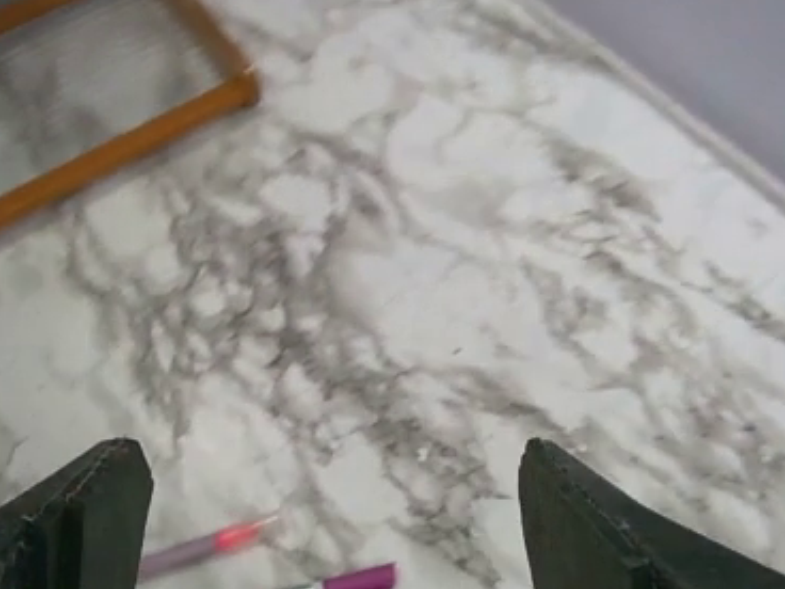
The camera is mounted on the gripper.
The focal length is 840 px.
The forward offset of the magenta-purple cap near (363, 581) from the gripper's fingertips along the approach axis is twelve centimetres.
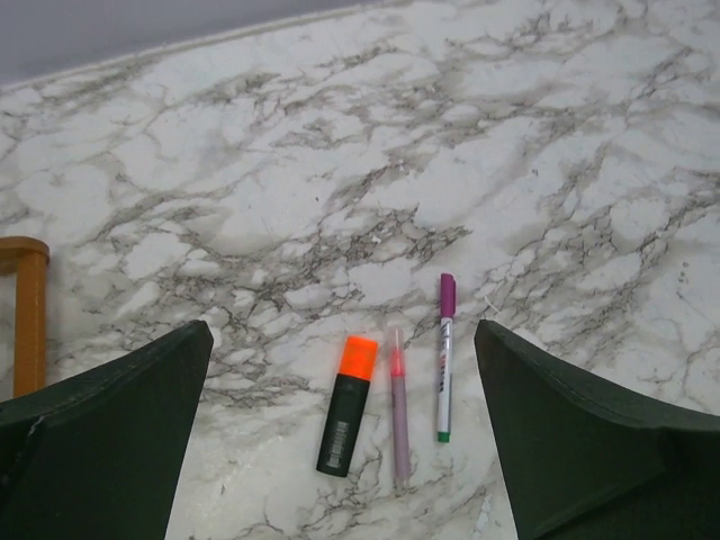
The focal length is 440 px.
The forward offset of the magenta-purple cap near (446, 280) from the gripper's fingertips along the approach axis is seventeen centimetres.
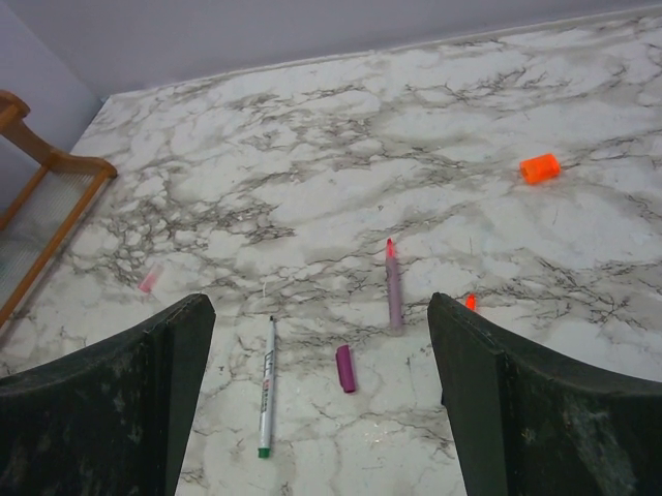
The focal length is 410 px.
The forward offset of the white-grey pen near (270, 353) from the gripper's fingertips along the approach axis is ten centimetres.
